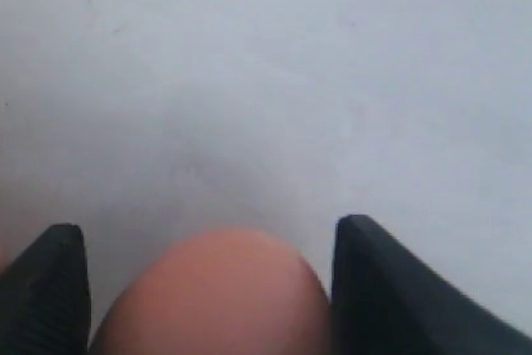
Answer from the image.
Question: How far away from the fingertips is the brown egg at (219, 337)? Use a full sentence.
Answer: The brown egg at (219, 337) sits 1.0 inches from the gripper's fingertips.

